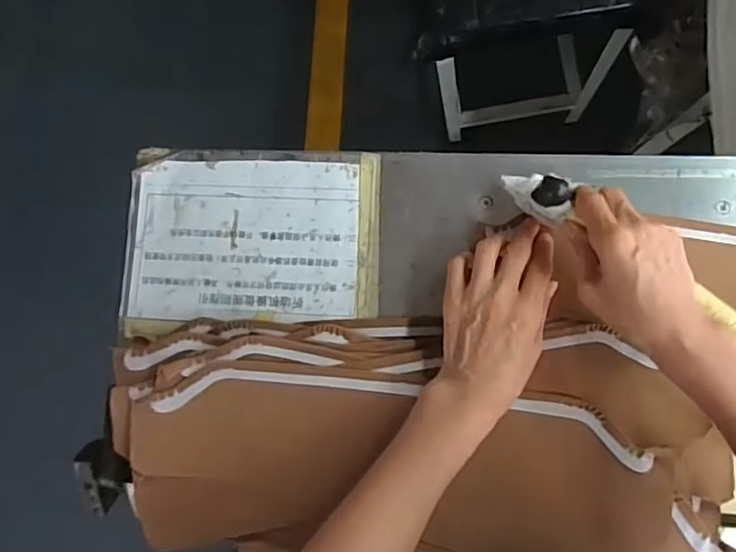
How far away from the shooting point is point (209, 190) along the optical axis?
517 mm

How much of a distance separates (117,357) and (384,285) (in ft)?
0.747

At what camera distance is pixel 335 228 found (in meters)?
0.498

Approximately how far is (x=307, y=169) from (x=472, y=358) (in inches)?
8.63

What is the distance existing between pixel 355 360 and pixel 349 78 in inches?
43.58

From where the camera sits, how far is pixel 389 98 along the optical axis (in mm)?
1418

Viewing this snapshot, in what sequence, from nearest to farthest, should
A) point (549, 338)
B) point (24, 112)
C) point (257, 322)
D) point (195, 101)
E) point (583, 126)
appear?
point (549, 338) → point (257, 322) → point (583, 126) → point (24, 112) → point (195, 101)

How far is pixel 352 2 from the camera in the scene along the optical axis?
1.420m

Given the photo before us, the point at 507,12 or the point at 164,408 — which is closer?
the point at 164,408

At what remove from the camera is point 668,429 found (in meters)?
0.421

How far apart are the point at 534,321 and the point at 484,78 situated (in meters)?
0.904

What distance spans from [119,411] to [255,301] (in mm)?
130

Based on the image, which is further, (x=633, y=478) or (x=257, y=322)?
(x=257, y=322)

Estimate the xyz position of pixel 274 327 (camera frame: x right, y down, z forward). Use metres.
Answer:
(-0.077, 0.040, 0.491)

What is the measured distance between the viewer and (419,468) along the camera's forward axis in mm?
393

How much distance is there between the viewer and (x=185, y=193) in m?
0.521

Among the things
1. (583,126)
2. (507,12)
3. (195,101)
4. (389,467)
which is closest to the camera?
(389,467)

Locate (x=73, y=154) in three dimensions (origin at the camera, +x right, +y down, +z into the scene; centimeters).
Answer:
(-82.7, -35.0, 164.3)

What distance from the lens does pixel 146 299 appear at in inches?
20.73

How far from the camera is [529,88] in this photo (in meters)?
1.215

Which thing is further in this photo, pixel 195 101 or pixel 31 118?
pixel 195 101

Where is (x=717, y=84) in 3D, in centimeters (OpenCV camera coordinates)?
(47.2, -25.8, 70.5)

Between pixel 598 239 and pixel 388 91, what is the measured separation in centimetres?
113.7
